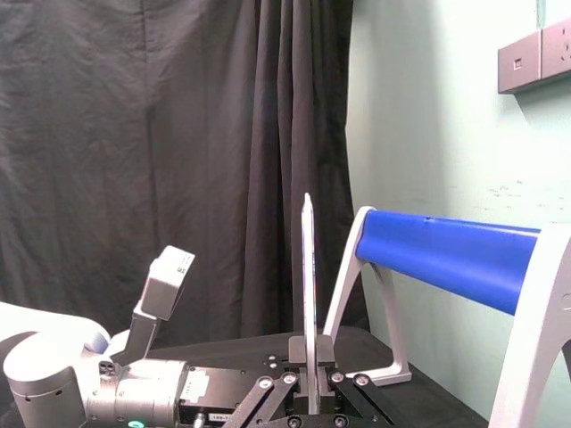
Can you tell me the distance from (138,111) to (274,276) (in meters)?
0.712

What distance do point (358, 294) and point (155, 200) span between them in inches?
29.27

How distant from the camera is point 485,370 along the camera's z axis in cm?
79.3

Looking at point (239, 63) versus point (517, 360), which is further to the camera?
point (239, 63)

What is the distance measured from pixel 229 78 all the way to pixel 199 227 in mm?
500

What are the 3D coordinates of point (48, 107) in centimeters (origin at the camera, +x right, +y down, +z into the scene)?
(-82.2, -38.4, 118.9)

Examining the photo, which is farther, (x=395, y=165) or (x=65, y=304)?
(x=65, y=304)

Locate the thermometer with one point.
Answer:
[307, 284]

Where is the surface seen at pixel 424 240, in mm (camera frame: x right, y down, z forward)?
(145, 22, 377)

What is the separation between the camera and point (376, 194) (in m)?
1.203

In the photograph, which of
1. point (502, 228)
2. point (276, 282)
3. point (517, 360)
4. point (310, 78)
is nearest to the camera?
point (517, 360)

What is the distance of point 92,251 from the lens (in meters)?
1.206

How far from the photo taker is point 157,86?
115.8 cm

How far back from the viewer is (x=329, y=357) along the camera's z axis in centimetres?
15.4

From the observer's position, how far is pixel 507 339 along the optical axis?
73.4 centimetres

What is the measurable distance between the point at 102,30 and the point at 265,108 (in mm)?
648

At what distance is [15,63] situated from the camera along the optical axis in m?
1.192

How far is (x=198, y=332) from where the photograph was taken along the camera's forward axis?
1194 millimetres
